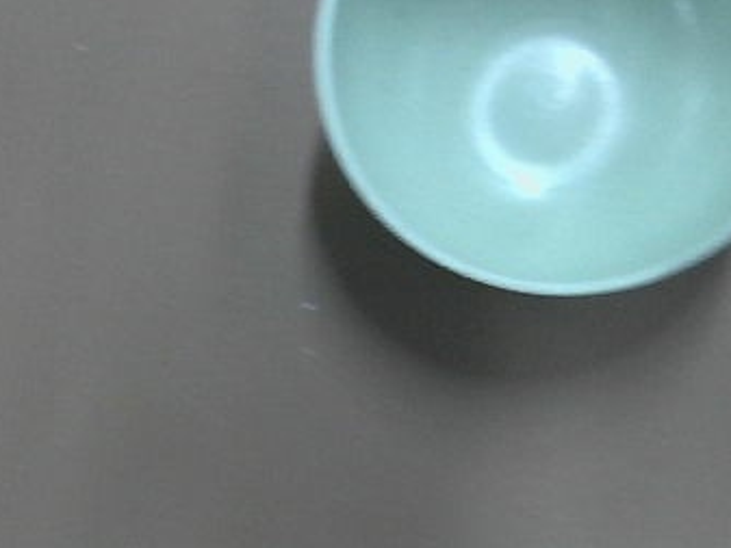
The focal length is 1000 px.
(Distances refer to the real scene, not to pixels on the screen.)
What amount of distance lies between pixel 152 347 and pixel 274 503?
62mm

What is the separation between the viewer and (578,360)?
0.962 ft

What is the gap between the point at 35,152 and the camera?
0.330 metres

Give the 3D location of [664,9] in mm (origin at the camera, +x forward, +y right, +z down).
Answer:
(308, 90, -79)

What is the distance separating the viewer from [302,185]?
316 mm

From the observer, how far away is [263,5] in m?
0.327

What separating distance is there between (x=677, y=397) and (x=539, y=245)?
0.196 feet

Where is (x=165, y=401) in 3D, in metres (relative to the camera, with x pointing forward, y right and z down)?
(0.311, -0.062, 0.040)

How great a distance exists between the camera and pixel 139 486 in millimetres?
309

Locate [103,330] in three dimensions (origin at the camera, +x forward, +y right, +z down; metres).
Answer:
(0.317, -0.083, 0.018)

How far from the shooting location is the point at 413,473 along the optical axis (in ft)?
0.968

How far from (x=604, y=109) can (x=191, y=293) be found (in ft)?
0.458

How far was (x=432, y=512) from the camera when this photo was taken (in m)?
0.292

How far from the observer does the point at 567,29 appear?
0.317 m

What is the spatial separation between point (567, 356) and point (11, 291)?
0.582ft

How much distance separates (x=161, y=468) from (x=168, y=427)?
0.043 feet

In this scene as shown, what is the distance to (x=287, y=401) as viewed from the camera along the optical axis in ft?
1.000

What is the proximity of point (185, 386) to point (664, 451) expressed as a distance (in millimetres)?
146
